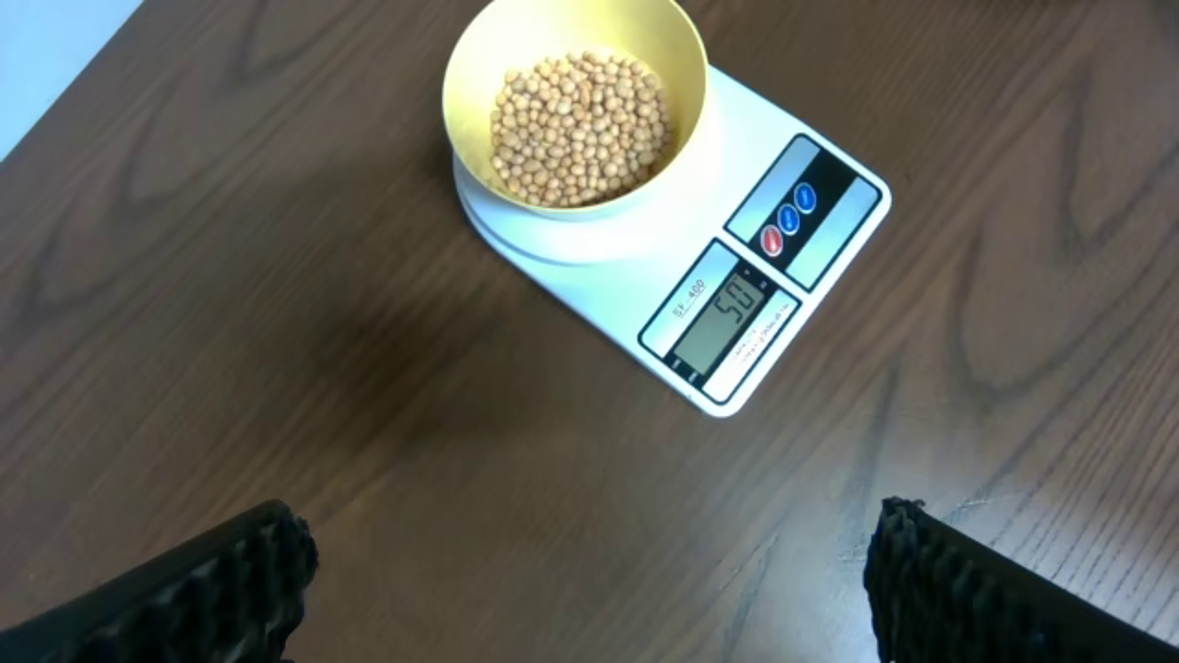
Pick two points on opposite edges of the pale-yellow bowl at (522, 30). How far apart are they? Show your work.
Real size ≈ 11.7 cm
Opposite edges: (444, 110), (702, 110)
Apparent size = 702 − 444 = 258 px
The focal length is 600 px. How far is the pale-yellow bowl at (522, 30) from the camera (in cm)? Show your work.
Distance = focal length × real size ÷ apparent size = 600 × 11.7 ÷ 258 = 27.2 cm
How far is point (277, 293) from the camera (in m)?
0.350
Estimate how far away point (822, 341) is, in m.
0.309
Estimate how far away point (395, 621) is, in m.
0.303
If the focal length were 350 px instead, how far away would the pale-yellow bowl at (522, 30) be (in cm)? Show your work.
Distance = focal length × real size ÷ apparent size = 350 × 11.7 ÷ 258 = 15.9 cm
